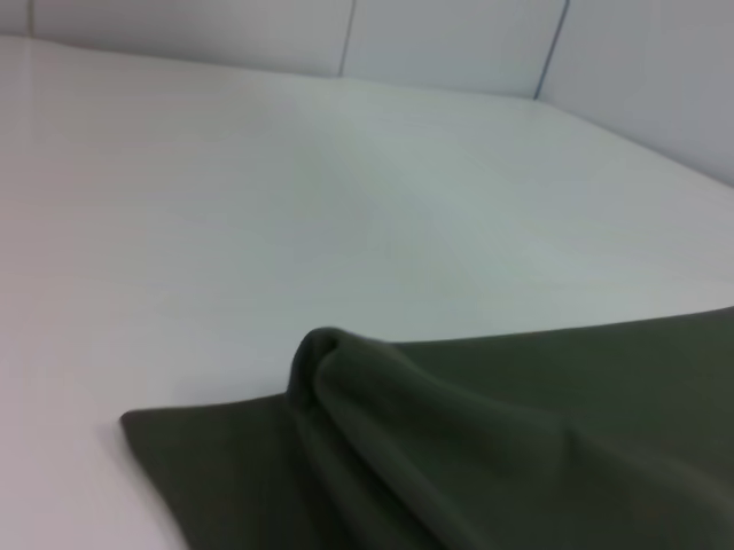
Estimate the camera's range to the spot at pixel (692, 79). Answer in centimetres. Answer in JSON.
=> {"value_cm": 97.1}
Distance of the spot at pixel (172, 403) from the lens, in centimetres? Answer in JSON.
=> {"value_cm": 29.6}
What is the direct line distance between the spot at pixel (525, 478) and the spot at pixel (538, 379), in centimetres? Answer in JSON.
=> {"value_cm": 8.6}
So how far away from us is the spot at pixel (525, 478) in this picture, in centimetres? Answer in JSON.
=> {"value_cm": 30.1}
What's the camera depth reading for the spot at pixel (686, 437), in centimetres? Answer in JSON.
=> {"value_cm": 35.8}
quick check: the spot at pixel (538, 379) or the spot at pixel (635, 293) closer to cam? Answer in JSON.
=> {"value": "spot at pixel (538, 379)"}
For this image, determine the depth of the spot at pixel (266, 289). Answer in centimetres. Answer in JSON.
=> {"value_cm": 40.2}
